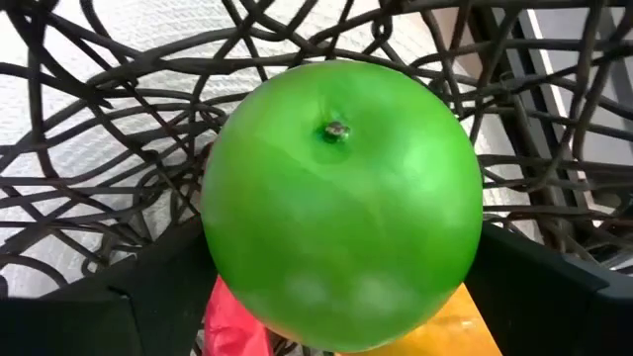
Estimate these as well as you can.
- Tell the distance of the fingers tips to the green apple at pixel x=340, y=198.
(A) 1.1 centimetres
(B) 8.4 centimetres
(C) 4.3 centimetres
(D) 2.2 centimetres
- (C)
